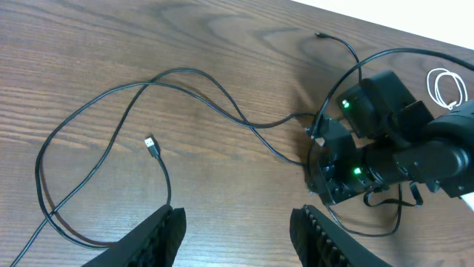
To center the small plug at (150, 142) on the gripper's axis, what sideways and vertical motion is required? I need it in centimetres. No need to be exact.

Left 14 cm; down 11 cm.

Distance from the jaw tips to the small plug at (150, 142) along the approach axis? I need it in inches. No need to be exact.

10 in.

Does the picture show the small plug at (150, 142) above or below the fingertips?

Above.

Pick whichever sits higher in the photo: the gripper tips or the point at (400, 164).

The point at (400, 164).

